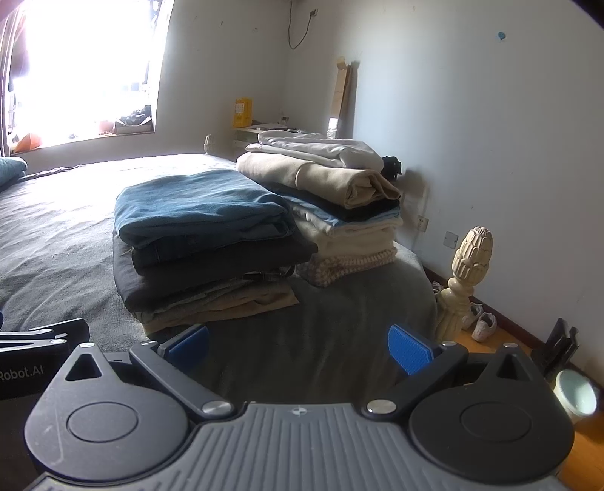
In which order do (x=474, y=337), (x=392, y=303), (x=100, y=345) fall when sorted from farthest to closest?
(x=474, y=337) > (x=392, y=303) > (x=100, y=345)

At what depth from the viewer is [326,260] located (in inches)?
18.27

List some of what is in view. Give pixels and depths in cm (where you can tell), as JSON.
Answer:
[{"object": "pale bowl", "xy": [573, 393]}, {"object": "carved cream bedpost", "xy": [468, 272], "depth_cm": 51.0}]

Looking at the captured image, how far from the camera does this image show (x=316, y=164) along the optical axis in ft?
1.389

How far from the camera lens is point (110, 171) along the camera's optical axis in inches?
42.73

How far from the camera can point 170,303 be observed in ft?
0.948

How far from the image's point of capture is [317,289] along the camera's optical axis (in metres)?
0.460

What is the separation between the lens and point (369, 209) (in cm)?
46.8

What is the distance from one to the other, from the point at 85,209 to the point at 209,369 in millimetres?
705

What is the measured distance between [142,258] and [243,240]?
0.128 metres

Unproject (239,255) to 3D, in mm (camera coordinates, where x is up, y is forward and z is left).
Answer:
(4, 335, 74)

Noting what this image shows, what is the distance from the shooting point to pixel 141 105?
2.230 meters

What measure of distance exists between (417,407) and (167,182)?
44.5 centimetres

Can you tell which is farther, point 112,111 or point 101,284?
point 112,111

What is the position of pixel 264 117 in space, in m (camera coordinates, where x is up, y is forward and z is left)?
(1.314, 2.363, 0.341)

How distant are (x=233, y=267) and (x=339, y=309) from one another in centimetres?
18.3

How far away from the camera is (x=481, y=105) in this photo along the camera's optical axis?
1.118 metres

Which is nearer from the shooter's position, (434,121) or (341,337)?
(341,337)
